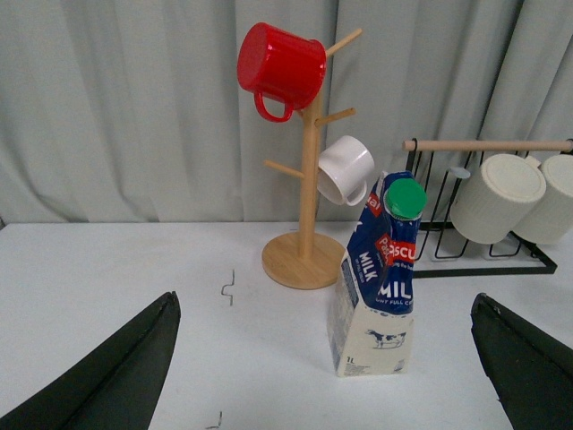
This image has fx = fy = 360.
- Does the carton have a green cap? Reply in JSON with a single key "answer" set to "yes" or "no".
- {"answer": "yes"}
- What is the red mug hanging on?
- The red mug is hanging on a wooden stand with pegs.
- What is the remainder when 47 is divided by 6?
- The remainder is 5.
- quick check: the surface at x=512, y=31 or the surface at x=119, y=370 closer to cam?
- the surface at x=119, y=370
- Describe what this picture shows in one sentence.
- A milk carton stands on a white table near a wooden mug tree and a black wire rack with white cups, with a pale curtain-like backdrop behind and two dark gripper fingers at the lower edges.
